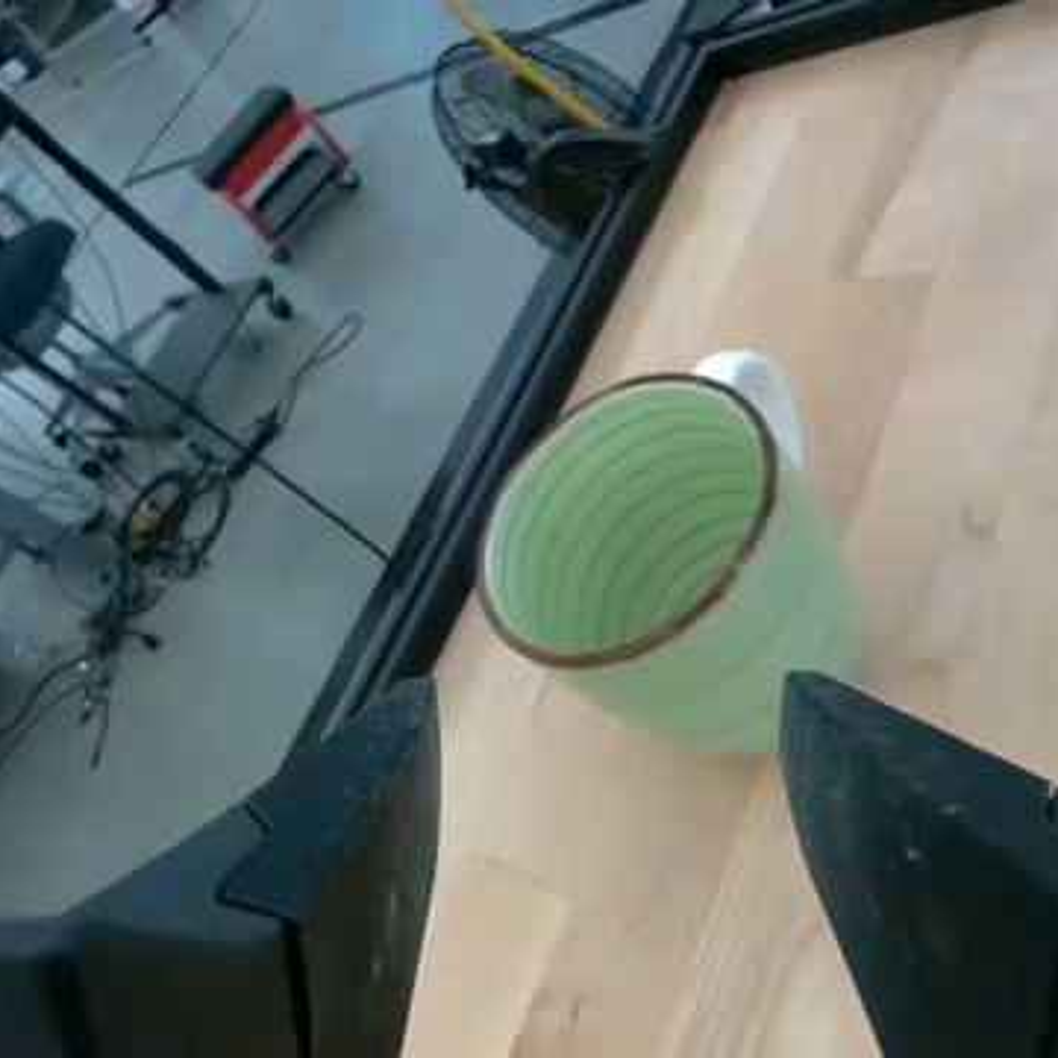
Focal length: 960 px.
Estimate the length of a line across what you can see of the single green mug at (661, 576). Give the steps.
True size ≈ 10.7 cm
Endpoints: (600, 391), (721, 754)
Size in the image = √((721 - 600)² + (754 - 391)²) = 383 px
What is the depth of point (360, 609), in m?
1.901
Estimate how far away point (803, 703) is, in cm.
9.9
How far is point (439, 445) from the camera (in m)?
2.055
